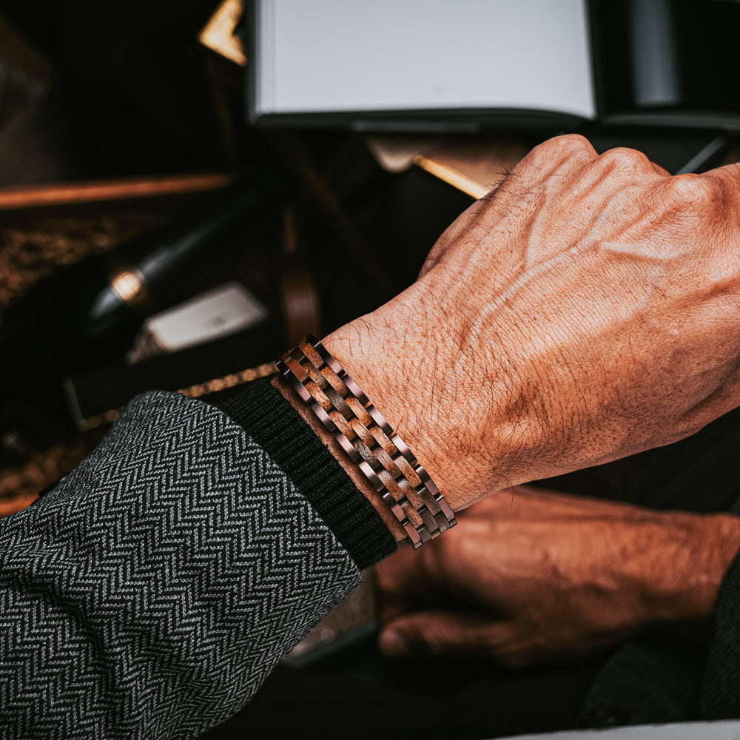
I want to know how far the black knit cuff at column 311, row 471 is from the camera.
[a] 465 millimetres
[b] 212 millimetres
b
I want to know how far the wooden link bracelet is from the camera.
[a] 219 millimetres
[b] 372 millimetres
a
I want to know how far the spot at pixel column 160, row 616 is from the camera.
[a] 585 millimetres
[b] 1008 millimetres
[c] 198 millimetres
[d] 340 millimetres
c
